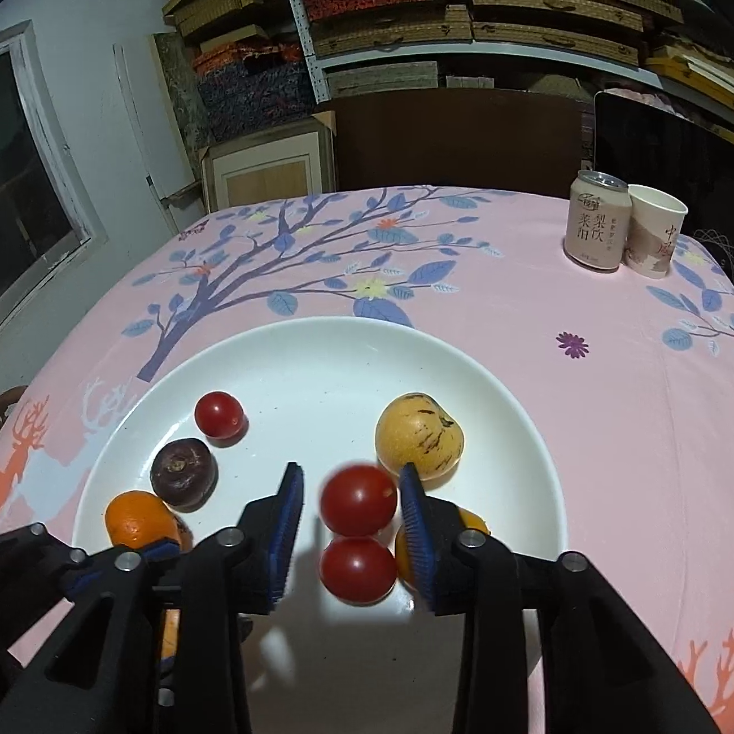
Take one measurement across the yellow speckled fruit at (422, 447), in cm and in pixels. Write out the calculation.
True size ≈ 4.3 cm
Endpoints: (384, 409), (450, 474)
Size in pixels = sqrt((450 - 384)^2 + (474 - 409)^2) = 93 px
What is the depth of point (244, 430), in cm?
21.0
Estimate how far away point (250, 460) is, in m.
0.20
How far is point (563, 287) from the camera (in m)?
0.26
